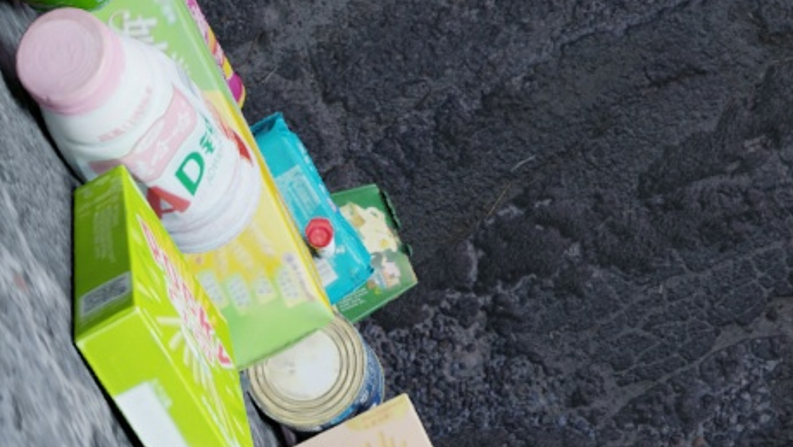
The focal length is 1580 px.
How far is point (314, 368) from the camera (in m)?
0.936
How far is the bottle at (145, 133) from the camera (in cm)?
70.1
